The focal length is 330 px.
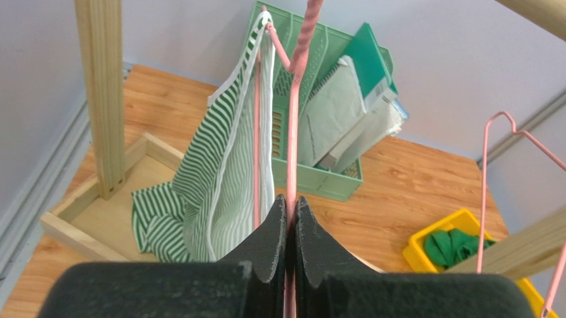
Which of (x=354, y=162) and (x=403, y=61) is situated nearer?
(x=354, y=162)

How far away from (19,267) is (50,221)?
8.8cm

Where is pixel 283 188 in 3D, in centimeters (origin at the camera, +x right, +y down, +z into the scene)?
(0.1, 6.7, 74.8)

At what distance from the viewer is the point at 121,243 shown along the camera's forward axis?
55.8cm

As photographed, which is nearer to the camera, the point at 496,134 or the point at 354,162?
the point at 354,162

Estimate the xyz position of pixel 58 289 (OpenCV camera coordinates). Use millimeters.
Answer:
(-23, 13, 33)

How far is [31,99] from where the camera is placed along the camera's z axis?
1.844 feet

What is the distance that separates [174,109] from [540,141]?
1.044 meters

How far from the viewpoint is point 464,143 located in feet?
3.479

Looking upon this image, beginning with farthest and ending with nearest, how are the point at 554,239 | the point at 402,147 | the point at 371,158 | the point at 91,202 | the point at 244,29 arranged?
1. the point at 402,147
2. the point at 371,158
3. the point at 244,29
4. the point at 91,202
5. the point at 554,239

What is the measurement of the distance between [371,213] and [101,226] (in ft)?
1.894

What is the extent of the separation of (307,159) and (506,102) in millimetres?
654

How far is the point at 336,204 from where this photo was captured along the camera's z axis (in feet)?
2.546

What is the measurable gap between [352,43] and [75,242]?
0.648 metres

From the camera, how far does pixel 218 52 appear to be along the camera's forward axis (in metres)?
0.828

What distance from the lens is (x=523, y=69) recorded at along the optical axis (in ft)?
2.788

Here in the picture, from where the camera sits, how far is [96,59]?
377mm

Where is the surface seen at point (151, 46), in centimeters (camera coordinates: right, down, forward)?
(-32.5, -28.0, 81.8)

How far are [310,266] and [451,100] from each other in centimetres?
100.0

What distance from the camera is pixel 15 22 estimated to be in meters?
0.474

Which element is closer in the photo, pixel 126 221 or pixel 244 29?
pixel 126 221

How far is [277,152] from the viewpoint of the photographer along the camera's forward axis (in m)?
0.810

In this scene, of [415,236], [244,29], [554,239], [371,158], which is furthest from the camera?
[371,158]
